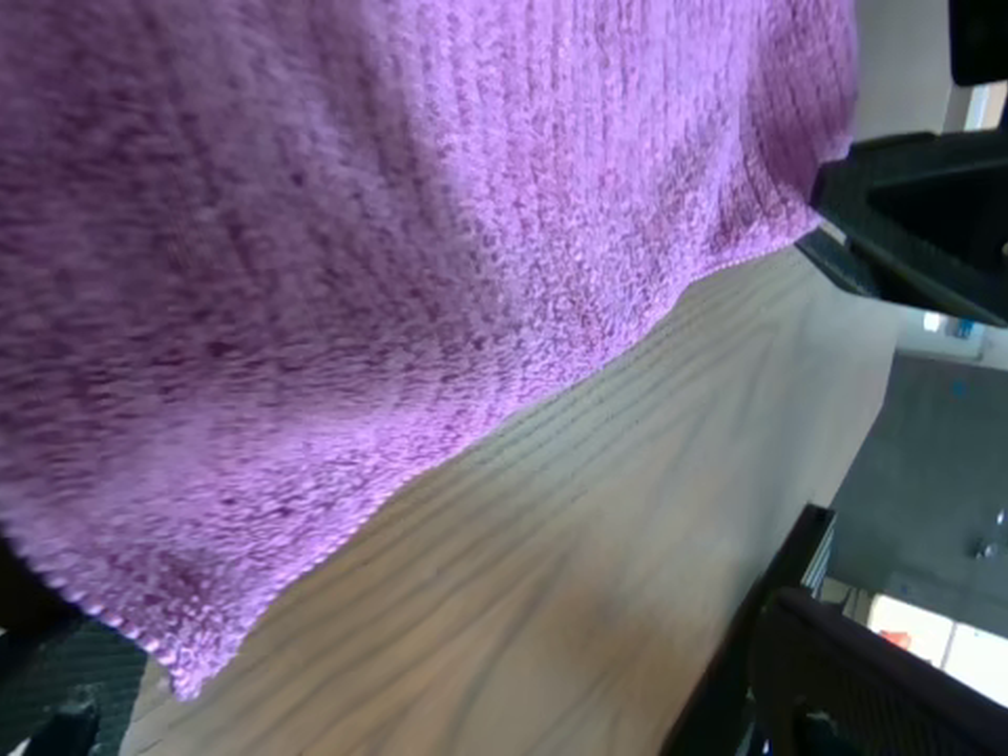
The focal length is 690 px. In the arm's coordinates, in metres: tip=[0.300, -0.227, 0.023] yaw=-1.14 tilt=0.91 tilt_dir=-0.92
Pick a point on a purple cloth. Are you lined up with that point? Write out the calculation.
Purple cloth: pixel (238, 238)
Spot straight below the gripper: (291, 546)
Offset right in the image ≈ -0.011 m
Offset up in the image ≈ 0.051 m
Image right, in the arm's axes = (cos(yaw), sin(yaw)) = (cos(-1.14), sin(-1.14)) = (0.418, -0.909)
Image up, in the arm's axes = (-sin(yaw), cos(yaw)) = (0.909, 0.418)
Move = offset right × image right + offset up × image up = -0.011 × (0.418, -0.909) + 0.051 × (0.909, 0.418) = (0.042, 0.031) m
New position = tip + move = (0.300, -0.227) + (0.042, 0.031) = (0.342, -0.196) m
Distance to move = √(0.042² + 0.031²) = 0.052 m
Lined up (within 0.02 m)? 0.052 ≥ 0.02, so no
